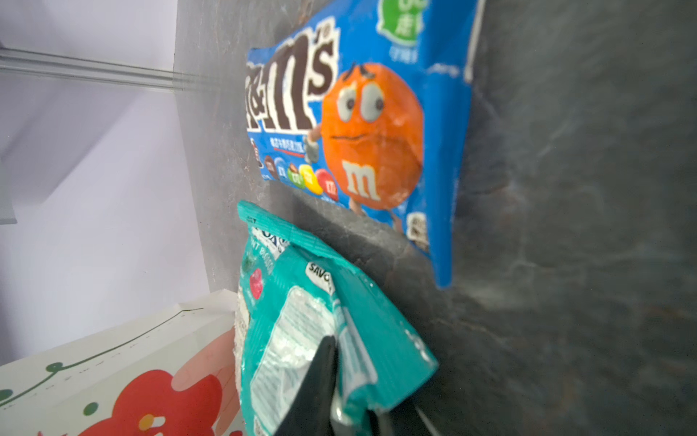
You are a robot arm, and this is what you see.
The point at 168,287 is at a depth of 631 mm.
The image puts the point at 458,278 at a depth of 66 mm.
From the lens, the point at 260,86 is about 89 mm away.
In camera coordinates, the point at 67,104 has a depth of 523 mm.
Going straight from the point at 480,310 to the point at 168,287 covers 779 mm.
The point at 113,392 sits 174 mm from the camera.
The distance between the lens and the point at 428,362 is 69 mm.
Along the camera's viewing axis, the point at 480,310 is 63 mm out.
